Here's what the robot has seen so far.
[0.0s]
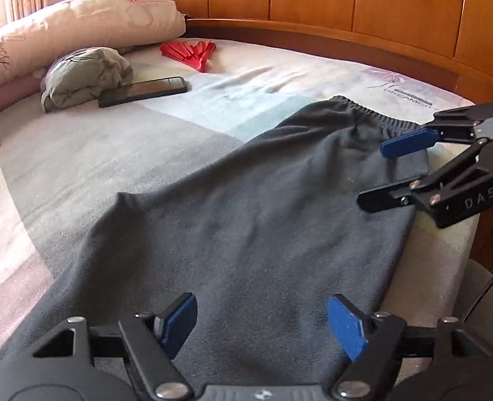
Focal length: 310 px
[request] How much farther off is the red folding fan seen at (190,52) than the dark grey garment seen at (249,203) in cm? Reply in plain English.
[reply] The red folding fan seen at (190,52) is 42.4 cm farther back.
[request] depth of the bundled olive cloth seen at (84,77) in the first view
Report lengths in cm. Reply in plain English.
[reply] Looks like 48.8 cm.
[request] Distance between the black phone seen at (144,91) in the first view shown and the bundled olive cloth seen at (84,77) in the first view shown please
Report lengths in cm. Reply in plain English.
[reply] 13.0 cm or so.
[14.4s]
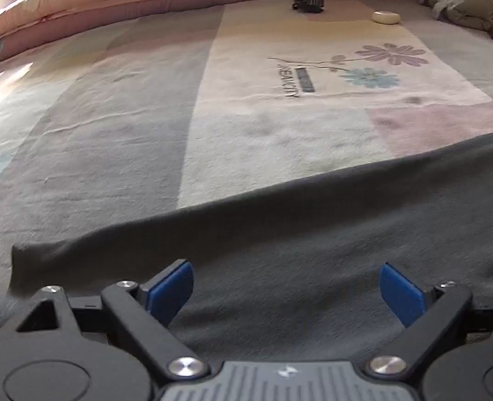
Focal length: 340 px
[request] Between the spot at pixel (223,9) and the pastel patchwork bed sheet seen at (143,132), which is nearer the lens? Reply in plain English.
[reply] The nearer one is the pastel patchwork bed sheet seen at (143,132).
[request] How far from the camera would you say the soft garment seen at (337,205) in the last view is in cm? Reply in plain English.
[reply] It's 21.3 cm away.
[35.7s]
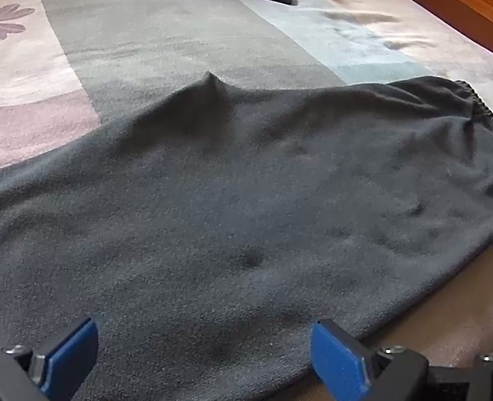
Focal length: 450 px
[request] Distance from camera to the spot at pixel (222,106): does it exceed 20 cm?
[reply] Yes.
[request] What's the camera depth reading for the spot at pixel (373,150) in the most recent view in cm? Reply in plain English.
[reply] Around 34.2 cm.
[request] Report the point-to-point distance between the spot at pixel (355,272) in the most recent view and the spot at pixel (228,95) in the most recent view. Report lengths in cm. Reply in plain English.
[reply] Close to 16.1 cm.
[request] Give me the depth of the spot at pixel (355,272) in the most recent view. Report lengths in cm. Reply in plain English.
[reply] Approximately 24.3 cm.
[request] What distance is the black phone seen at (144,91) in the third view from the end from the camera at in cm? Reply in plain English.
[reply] Somewhere near 50.2 cm.
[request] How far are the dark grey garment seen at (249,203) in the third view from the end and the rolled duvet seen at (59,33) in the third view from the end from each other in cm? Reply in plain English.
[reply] Best guess: 74.5 cm.
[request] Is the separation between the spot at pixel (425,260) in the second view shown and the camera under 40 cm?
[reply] Yes.
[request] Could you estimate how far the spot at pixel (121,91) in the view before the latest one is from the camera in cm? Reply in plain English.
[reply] I'd estimate 42.9 cm.
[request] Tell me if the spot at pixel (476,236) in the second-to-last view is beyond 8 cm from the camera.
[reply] Yes.
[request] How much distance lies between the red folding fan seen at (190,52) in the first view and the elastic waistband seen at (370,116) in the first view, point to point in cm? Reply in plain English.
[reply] approx 50.7 cm
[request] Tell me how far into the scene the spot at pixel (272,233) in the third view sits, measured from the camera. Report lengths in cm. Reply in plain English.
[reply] Somewhere near 24.9 cm.
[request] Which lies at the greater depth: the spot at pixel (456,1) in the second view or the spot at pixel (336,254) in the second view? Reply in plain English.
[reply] The spot at pixel (456,1) in the second view is further.
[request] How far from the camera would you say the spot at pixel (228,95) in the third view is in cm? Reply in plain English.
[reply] 32.7 cm from the camera.
